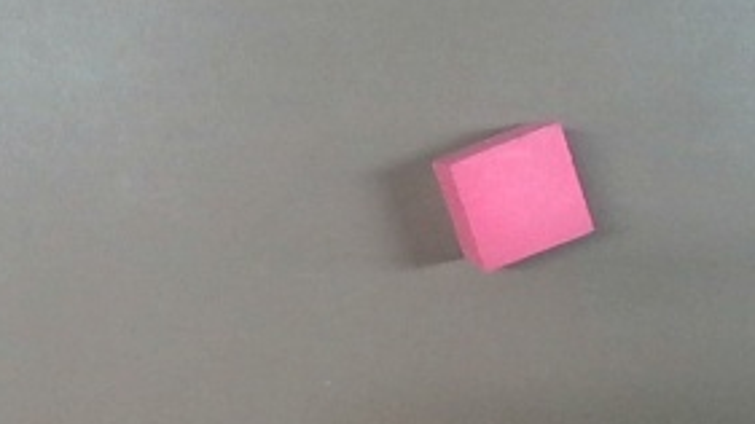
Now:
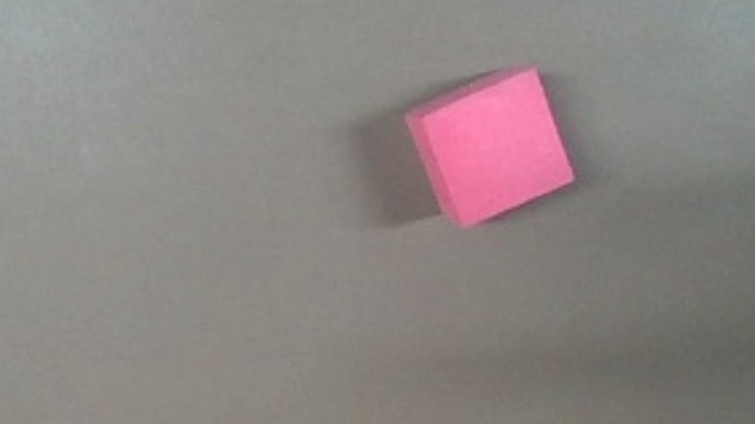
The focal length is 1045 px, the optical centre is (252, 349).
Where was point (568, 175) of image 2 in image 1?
[587, 226]
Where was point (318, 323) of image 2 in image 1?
[340, 359]
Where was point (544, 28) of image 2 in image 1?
[568, 85]
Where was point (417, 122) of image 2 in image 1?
[444, 169]
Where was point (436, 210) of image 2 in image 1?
[458, 255]
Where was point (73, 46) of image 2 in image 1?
[118, 83]
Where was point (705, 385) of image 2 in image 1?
out of view
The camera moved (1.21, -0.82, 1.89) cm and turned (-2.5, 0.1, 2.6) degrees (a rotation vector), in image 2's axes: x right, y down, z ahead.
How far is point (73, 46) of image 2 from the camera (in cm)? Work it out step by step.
Same point in image 1: (118, 83)
Lens distortion: small
With the camera's turn undone = (118, 83) rotated by (2.5, -0.1, -2.6) degrees = (101, 40)
Shift in x = 101 − 73 = 28 px
Pixels from centre = 101 − 252 = -151 px
Depth = (focal length × move right − pixels from centre × move ahead) ÷ shift = (1045 × 1.21 − (-151) × 1.89) ÷ 28 = (1264.45 − (-285.39)) ÷ 28 = 1549.84 ÷ 28 = 55.4 cm
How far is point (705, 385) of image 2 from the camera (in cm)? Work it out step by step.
Same point in image 1: out of view, so can't triangulate
Depth by eye ≈ 59.5 cm
